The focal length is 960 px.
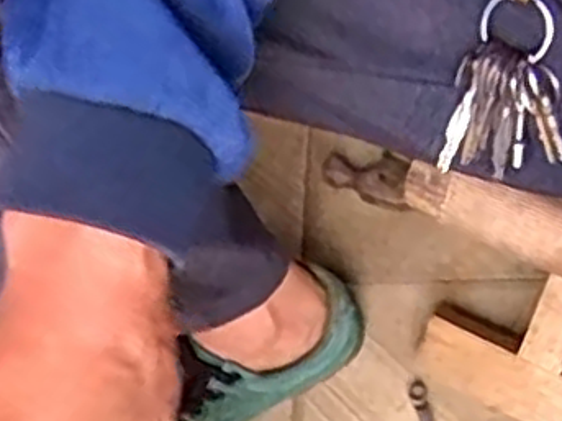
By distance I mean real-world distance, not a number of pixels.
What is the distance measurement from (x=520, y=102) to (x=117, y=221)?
0.20m

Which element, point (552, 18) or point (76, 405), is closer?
point (76, 405)

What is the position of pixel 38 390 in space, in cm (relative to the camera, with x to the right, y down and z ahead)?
(-7.7, 5.8, 32.3)

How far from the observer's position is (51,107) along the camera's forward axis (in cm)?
33.6

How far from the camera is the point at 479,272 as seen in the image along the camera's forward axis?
2.467 ft

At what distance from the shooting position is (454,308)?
2.432 ft

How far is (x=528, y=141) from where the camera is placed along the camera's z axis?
0.45 metres

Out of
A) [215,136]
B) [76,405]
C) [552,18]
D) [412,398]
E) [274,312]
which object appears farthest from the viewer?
[412,398]

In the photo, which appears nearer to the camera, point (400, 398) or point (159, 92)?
point (159, 92)

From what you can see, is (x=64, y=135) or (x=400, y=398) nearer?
(x=64, y=135)

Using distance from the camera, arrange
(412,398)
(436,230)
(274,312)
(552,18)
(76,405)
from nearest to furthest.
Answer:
(76,405)
(552,18)
(274,312)
(412,398)
(436,230)

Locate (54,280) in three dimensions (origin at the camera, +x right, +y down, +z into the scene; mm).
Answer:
(-76, 24, 342)

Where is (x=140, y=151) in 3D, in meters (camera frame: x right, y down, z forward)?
(-0.047, -0.020, 0.342)

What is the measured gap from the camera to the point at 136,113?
34.1 centimetres

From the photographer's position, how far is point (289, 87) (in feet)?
1.48

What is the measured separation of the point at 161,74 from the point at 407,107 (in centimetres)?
14.4

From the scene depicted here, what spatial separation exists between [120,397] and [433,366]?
0.40 meters

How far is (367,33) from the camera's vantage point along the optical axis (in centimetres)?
45.9

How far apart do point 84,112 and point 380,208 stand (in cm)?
49.6

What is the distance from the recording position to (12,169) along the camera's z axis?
34.3cm

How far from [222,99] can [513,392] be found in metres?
0.40

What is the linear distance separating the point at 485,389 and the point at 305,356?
13.4 centimetres

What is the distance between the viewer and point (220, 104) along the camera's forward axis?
35.9 cm
